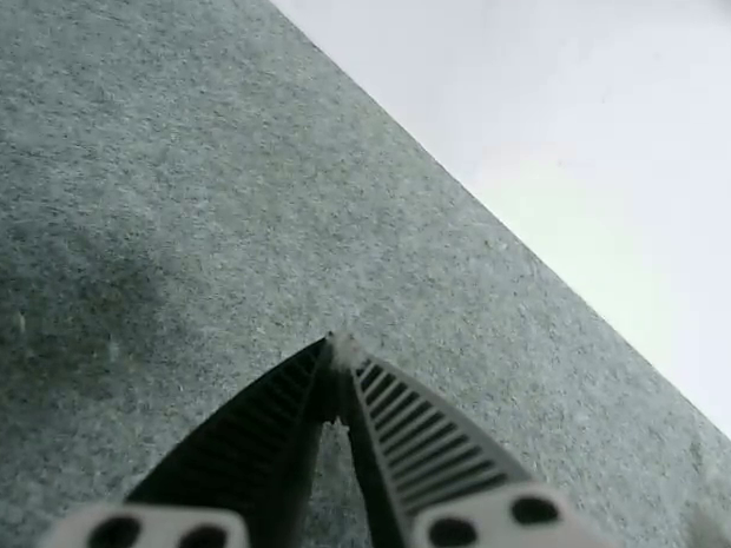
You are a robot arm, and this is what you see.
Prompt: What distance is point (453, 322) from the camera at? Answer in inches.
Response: Roughly 13.3 in.

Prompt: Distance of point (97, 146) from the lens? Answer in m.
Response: Point (97, 146) sits about 0.276 m away.

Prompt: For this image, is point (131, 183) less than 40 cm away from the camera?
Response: yes

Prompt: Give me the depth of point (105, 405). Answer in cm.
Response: About 20.8 cm from the camera.

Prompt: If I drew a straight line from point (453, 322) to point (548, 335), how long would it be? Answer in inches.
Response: They're about 3.5 in apart.

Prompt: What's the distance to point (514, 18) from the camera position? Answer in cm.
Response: It's roughly 36.4 cm from the lens.

